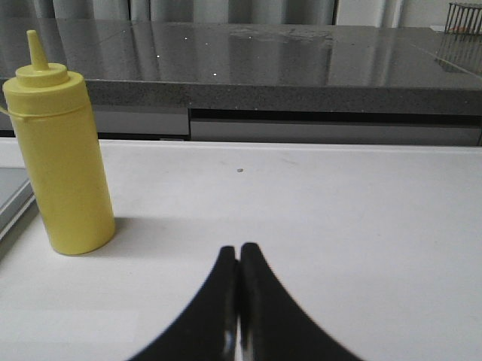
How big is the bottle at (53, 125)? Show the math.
True size ≈ 19.7 cm
Endpoints: (28, 30), (87, 251)
Apparent size = √((87 - 28)² + (251 - 30)²) = 229 px
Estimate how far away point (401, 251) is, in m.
0.367
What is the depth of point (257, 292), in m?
0.084
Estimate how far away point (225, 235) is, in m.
0.387
